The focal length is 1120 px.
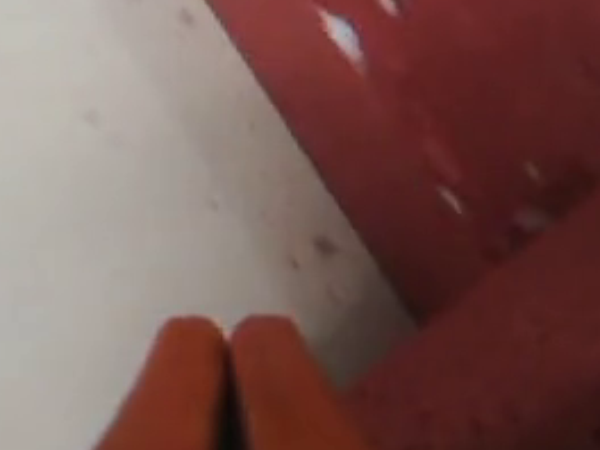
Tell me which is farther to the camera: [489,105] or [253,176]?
[253,176]

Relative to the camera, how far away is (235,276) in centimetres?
21.2

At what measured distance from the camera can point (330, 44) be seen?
17.3 cm

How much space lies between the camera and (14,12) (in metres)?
0.21

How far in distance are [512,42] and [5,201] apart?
96mm

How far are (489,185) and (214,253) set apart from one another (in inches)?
2.44

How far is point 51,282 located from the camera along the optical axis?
0.671 feet

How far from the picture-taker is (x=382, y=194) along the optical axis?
0.19 meters

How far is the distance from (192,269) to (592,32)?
83mm

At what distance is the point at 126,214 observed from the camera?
0.687 ft

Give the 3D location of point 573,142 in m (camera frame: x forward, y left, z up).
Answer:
(0.173, -0.041, 0.013)

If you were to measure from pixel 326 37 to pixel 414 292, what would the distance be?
0.06 m

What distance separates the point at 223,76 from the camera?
218mm

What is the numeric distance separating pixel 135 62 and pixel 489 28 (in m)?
0.07

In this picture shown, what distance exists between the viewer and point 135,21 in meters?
0.22

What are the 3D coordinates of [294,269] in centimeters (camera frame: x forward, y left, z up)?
(21.5, 0.1, -0.8)

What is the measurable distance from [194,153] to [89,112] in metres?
0.02

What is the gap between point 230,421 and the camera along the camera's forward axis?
99mm

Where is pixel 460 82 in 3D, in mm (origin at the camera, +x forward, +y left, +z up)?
(171, -24, 22)
